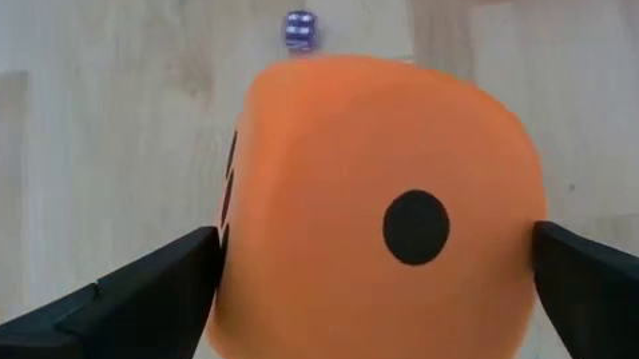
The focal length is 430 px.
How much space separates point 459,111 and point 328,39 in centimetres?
11.1

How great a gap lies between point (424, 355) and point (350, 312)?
0.019m

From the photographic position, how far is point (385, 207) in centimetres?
9.6

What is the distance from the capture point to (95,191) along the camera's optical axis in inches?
7.84

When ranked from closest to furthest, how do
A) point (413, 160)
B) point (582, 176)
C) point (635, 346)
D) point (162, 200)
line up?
point (635, 346), point (413, 160), point (582, 176), point (162, 200)

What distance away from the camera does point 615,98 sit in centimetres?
17.4

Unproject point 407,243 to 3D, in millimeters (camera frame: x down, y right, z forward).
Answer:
(14, 20, 96)

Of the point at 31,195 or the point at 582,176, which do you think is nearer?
the point at 582,176

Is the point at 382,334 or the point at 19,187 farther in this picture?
the point at 19,187

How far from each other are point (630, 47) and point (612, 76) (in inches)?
0.60

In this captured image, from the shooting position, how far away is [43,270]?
198 millimetres

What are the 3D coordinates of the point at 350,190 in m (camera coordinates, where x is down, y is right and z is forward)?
(0.002, 0.007, 0.096)

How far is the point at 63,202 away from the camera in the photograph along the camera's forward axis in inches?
7.90

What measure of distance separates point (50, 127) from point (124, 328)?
0.570 feet

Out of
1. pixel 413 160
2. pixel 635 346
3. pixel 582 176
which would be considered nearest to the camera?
pixel 635 346

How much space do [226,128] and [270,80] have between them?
96 mm

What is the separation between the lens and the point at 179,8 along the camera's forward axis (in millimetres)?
204

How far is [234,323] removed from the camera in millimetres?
100

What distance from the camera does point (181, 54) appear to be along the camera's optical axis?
0.661 ft

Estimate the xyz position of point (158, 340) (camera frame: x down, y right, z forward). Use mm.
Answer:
(29, -29, 80)

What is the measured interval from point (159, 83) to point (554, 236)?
0.574ft

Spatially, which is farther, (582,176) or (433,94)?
(582,176)

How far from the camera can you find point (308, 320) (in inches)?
3.81
